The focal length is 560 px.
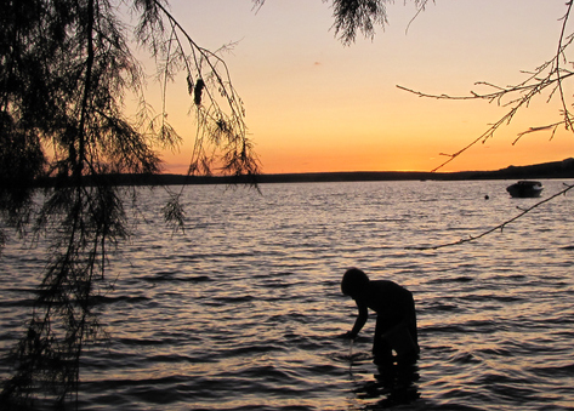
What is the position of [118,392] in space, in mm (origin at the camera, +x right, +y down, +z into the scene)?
(-2184, 2457, 7689)

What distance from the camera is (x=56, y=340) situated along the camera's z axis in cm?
285

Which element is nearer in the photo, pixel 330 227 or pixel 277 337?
pixel 277 337

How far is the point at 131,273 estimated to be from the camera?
19425 millimetres

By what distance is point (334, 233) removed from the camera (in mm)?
35528

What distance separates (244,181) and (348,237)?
2956cm

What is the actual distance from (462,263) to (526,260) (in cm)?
271

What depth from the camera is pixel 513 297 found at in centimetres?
1377

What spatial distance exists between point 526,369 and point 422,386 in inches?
74.0

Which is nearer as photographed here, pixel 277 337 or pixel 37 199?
pixel 37 199

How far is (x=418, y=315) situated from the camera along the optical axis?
12.1 metres

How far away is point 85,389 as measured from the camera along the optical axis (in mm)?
7812

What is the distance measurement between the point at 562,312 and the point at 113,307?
10.2m

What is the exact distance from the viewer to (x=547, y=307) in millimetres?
12493

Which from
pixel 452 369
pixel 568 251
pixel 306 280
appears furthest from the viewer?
pixel 568 251

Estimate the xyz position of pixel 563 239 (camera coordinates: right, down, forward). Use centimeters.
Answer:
(1432, 177, 2775)

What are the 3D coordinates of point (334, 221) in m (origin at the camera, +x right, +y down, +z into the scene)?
(4.08, 1.37, 47.81)

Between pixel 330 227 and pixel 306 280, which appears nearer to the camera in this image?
pixel 306 280

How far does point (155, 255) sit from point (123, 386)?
16945mm

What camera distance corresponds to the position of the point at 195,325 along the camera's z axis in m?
11.7

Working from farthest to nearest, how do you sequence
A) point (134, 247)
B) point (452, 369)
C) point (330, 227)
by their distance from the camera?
1. point (330, 227)
2. point (134, 247)
3. point (452, 369)

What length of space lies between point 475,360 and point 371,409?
2708 mm

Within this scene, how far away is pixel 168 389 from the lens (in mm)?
7765
